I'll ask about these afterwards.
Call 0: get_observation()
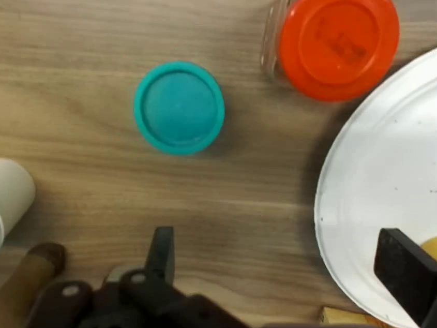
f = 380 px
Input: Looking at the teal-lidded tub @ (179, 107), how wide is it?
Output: Around 50 millimeters across.
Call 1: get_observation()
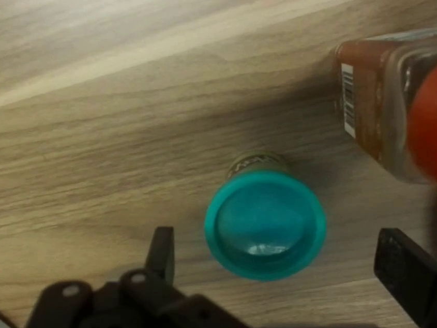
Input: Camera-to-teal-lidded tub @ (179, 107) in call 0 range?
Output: It's 211 millimeters away.
